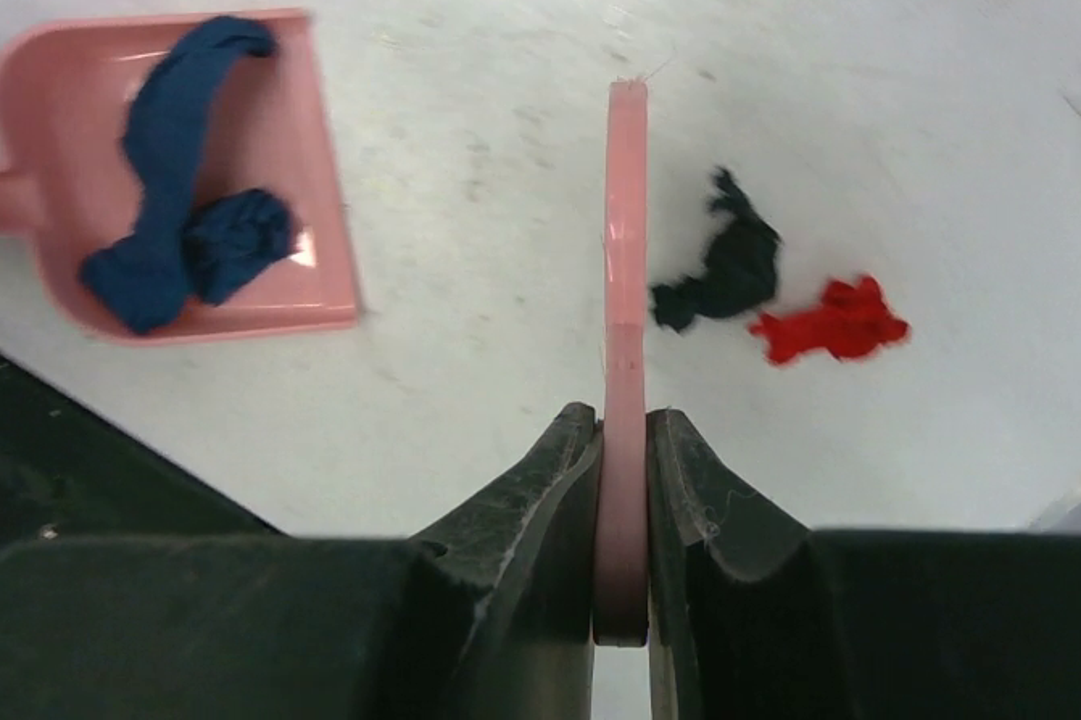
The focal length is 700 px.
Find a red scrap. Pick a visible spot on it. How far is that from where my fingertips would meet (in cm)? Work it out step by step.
Where the fingertips would meet: pixel (621, 418), depth ≈ 14.9 cm
Red scrap: pixel (853, 324), depth ≈ 35.1 cm
Ahead = object depth - fingertip depth = 35.1 - 14.9 = 20.2 cm
Right of the fingertips ≈ 11.2 cm
Down from the fingertips ≈ -2.2 cm
Straight-line distance = √(ahead² + right² + down²) = √(20.2² + 11.2² + (-2.2)²) = 23.2 cm
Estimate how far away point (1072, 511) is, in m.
0.41
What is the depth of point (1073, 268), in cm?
35.8
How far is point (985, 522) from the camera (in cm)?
40.9
